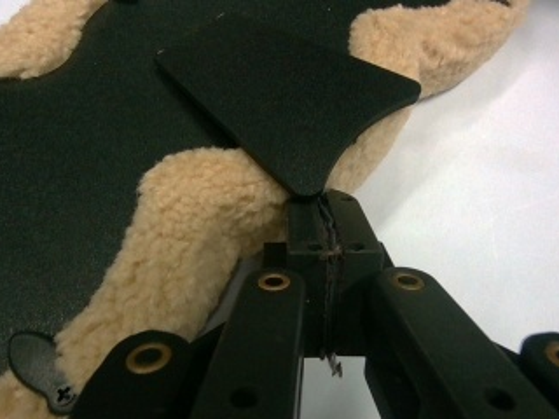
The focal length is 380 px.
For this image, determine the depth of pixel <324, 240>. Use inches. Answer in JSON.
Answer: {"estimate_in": 3.1}
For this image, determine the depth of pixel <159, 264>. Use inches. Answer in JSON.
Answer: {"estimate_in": 3.3}
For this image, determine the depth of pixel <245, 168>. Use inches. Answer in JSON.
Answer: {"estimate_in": 3.8}
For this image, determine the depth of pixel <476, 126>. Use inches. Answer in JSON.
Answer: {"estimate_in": 5.6}
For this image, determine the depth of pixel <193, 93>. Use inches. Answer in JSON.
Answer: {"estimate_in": 4.3}
